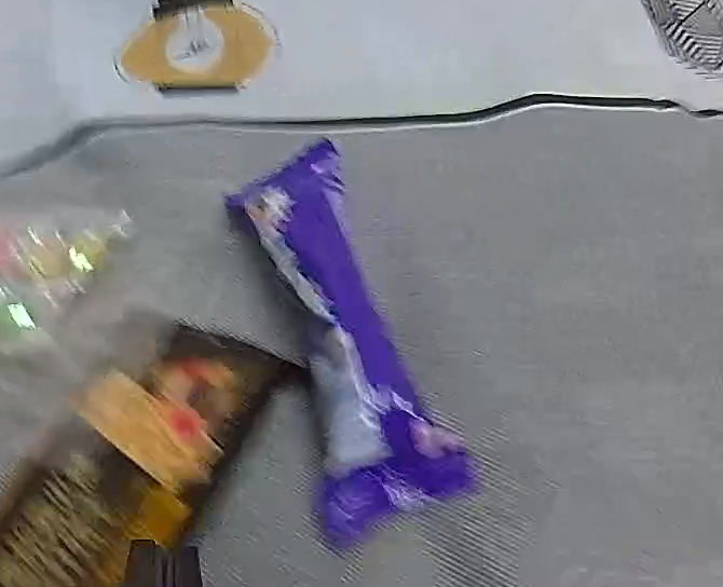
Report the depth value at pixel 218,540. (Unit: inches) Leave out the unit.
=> 6.9
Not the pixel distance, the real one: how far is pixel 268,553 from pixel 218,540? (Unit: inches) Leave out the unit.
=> 0.5
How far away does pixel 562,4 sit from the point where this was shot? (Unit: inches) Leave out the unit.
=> 13.1
